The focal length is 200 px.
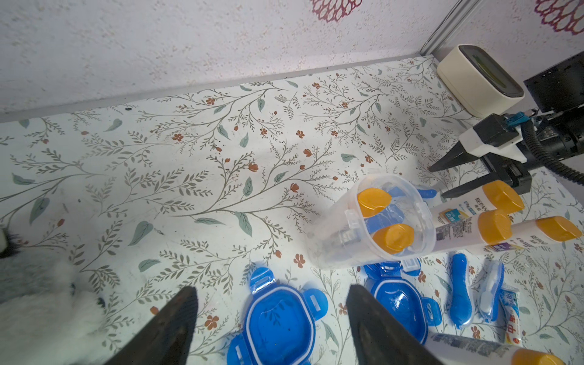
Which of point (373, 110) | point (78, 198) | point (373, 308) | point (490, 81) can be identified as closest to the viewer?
point (373, 308)

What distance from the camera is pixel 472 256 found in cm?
35.1

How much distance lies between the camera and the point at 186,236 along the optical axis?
26.1cm

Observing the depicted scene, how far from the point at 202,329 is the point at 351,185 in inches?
11.17

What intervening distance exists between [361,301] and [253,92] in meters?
0.385

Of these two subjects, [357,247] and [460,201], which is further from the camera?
[460,201]

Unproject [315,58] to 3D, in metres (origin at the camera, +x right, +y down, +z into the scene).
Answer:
(0.088, -0.265, 0.474)

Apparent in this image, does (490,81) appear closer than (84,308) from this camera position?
No

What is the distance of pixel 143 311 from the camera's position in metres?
0.220

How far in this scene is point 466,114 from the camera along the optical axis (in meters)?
0.556

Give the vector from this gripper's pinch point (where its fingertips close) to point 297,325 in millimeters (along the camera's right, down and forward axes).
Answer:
(23, 113, 150)

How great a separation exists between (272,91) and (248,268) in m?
0.310

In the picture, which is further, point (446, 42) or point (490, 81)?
point (446, 42)

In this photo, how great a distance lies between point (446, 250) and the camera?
0.288 metres

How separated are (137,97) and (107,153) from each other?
10.5 centimetres

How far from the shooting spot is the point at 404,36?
1.904ft

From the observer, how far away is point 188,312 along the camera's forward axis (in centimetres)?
8.5

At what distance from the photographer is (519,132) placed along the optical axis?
253 mm

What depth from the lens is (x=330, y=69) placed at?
508mm

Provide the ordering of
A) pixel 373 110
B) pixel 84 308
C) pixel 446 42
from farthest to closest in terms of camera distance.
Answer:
pixel 446 42 > pixel 373 110 > pixel 84 308

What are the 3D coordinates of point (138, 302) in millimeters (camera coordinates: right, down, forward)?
(-152, 125, 223)

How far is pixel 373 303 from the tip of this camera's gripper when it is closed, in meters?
0.041

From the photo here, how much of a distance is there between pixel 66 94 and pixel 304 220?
0.376 metres

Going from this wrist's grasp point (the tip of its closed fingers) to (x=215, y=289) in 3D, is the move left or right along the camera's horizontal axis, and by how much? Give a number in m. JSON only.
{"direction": "left", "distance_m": 0.075}

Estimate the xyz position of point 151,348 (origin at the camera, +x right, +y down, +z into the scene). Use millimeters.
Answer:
(-38, 47, 61)

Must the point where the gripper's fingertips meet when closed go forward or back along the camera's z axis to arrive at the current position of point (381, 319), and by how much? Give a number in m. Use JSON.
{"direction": "back", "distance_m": 0.026}

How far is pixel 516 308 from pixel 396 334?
422 mm
